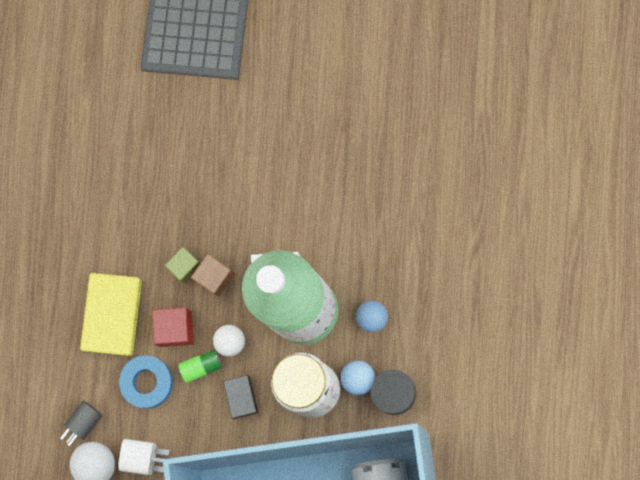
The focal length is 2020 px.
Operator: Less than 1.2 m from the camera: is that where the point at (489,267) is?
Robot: No
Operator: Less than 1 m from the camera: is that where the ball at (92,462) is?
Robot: No
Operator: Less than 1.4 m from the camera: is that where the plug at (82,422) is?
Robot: No
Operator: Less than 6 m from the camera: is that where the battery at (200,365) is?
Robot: Yes
